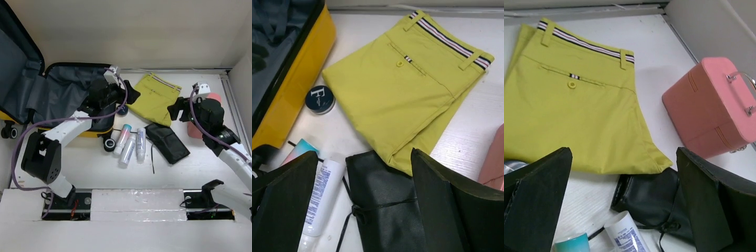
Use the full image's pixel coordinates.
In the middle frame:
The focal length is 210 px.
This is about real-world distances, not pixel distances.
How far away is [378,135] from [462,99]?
178 millimetres

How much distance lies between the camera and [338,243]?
0.35 meters

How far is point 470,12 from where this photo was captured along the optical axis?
19.47 inches

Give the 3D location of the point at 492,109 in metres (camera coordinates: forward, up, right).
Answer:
(0.391, 0.030, 0.213)

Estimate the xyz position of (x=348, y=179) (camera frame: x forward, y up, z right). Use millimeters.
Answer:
(378, -98, -54)

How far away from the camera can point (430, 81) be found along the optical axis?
0.41 m

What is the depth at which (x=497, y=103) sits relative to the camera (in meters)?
0.39

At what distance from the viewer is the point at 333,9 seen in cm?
61.5

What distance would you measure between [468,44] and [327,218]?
425mm

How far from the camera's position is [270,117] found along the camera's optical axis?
0.39 metres

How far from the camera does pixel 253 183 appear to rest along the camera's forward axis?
0.09m

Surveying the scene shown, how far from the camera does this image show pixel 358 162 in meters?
0.38

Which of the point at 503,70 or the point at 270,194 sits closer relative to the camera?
the point at 270,194

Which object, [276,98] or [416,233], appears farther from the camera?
[276,98]

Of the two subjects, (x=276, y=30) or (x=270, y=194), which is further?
(x=276, y=30)

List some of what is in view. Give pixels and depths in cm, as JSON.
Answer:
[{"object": "small round tin", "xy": [319, 99], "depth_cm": 45.3}, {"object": "flat black pouch", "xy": [386, 210], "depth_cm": 33.4}]

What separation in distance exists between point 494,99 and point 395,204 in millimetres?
268

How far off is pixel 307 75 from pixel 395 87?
0.20m
